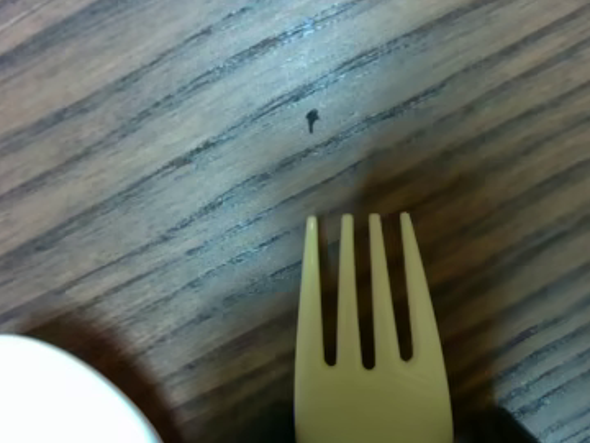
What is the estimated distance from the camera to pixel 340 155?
0.294ft

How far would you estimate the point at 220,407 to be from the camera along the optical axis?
98 millimetres

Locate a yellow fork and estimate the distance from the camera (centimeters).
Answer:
(356, 394), 8.2 centimeters

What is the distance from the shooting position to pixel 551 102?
0.08m

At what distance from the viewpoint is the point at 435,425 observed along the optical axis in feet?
0.26

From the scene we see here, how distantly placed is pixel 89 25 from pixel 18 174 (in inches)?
1.09

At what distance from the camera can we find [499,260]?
0.09 metres

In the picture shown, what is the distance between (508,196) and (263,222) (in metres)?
0.04

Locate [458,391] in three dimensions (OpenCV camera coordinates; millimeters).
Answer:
(29, 31, 92)

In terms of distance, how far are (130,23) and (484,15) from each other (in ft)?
0.19

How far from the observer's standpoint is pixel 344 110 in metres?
0.09

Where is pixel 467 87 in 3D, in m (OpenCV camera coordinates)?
(0.029, -0.022, 0.085)

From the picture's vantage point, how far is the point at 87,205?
3.81 inches

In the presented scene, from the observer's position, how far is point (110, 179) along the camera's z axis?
96 mm
